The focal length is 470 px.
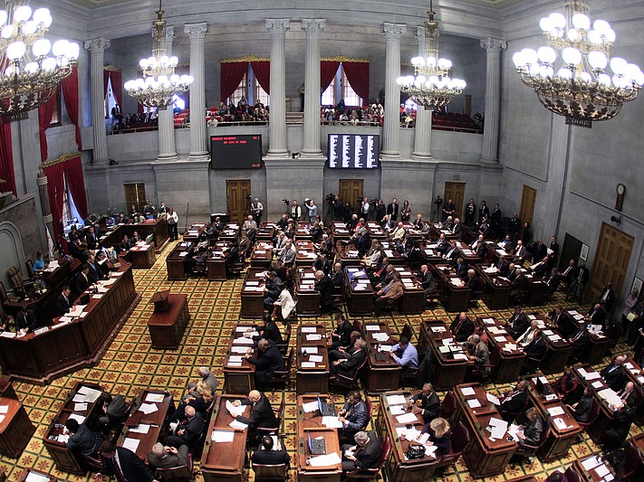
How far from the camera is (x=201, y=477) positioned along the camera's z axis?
23.1 feet

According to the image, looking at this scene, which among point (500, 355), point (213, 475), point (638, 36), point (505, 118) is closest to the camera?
point (213, 475)

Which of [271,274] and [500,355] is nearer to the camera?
[500,355]

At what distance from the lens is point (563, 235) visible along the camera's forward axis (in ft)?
46.7

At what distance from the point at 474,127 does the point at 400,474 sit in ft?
53.3

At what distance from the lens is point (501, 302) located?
12.3 m

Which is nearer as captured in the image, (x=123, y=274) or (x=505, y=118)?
(x=123, y=274)

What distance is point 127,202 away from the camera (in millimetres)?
18459

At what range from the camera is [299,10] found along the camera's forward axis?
1653cm

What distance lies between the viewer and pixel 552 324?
395 inches

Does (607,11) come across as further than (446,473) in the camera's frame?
Yes

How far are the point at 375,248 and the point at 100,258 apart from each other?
7672 mm

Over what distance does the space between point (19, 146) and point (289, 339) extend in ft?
31.4

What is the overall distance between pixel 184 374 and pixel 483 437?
5.62 m

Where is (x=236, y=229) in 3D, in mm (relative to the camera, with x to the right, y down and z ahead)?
(-2829, -391, 15584)

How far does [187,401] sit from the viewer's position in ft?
23.9

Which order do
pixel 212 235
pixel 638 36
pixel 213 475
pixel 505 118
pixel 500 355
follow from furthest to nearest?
pixel 505 118
pixel 212 235
pixel 638 36
pixel 500 355
pixel 213 475

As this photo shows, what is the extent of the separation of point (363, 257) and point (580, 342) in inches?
244

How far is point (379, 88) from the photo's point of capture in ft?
72.1

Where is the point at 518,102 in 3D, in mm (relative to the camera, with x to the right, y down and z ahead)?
(7054, -4979, 17113)

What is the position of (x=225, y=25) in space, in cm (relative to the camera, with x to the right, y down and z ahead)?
(-408, -914, 1991)

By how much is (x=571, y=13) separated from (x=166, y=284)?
11.3 metres

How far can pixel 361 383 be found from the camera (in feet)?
29.6
